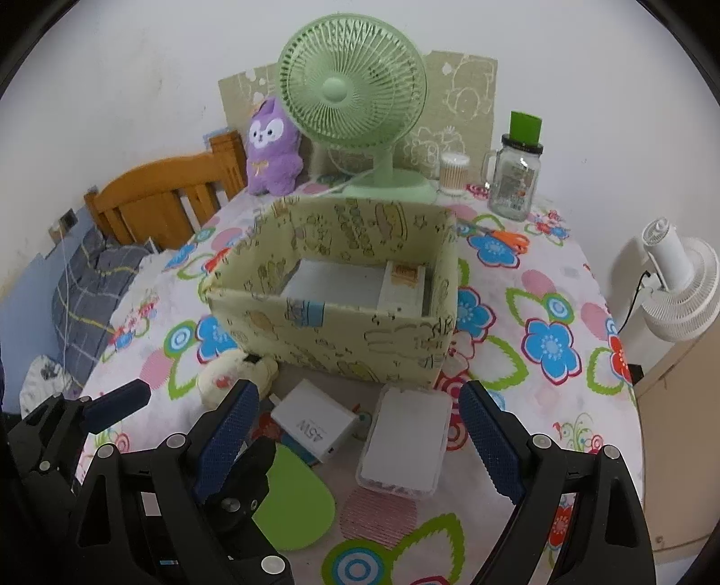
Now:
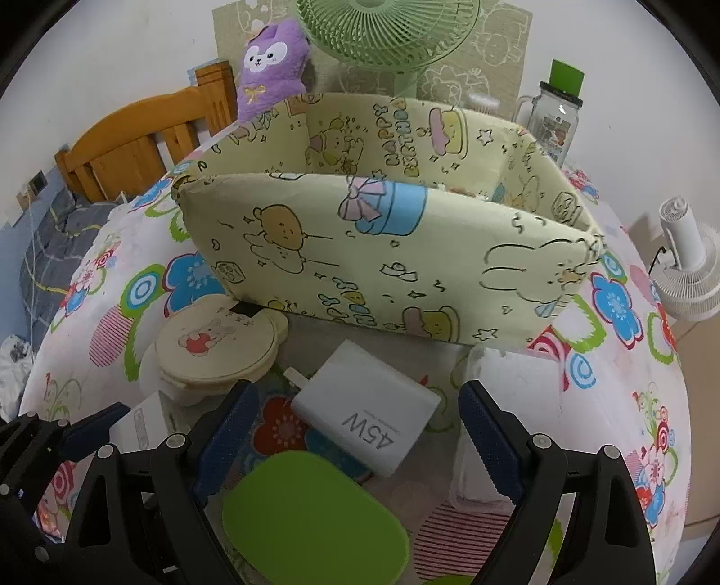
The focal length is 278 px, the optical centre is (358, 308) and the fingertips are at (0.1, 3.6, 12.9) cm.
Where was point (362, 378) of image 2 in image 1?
[310, 401]
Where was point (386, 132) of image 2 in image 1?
[346, 225]
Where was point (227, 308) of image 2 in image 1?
[241, 359]
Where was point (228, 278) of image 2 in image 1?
[239, 339]
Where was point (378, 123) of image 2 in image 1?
[339, 219]
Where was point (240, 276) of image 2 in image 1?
[245, 339]
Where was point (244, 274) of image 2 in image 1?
[247, 338]
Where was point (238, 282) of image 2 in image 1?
[245, 342]
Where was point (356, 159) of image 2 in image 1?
[328, 245]
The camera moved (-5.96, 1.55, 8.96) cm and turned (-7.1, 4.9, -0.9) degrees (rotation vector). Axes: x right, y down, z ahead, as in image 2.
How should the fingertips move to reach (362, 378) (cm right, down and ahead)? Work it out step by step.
In image 1: (310, 401)
Lens distortion: small
With the camera's turn undone = (310, 401) rotated by (7.1, -4.9, 0.9) degrees = (286, 364)
Parallax in x = 286 - 362 = -76 px
Pixels from centre = 286 - 358 = -72 px
Depth = (focal length * move right - pixels from centre * move ahead) / parallax = (278 * (-5.96) - (-72) * 8.96) / (-76) = (-1656.88 - (-645.12)) / (-76) = -1011.76 / (-76) = 13.3 cm
Right of the camera = (x - centre x) * depth / focal length = (362 - 358) * 13.3 / 278 = 0.2 cm
Down from the camera = (y - centre y) * depth / focal length = (378 - 308) * 13.3 / 278 = 3.3 cm
Offset = (right, down, depth) - fingertips = (0.2, 3.3, 13.3) - (0.1, 3.6, 12.9) = (0.1, -0.3, 0.4) cm
Is that point where the fingertips would close? maybe
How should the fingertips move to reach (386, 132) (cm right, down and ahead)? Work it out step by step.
In image 1: (346, 225)
Lens distortion: too large to triangulate
Depth by eye: about 19.3 cm
Right of the camera: about 2.3 cm
Down from the camera: about -14.3 cm
Offset = (right, down, depth) - fingertips = (2.3, -14.3, 19.3) - (0.1, 3.6, 12.9) = (2.2, -17.9, 6.4) cm
Is that point where the fingertips would close? no
